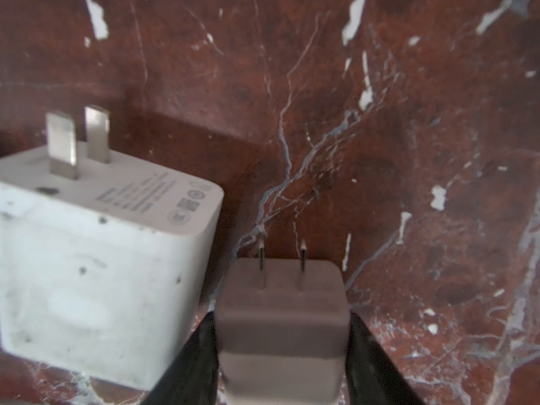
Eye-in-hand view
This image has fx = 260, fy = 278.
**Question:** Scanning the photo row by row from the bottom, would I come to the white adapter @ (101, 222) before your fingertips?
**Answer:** no

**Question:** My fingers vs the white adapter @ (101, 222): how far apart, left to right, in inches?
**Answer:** left 1.6in

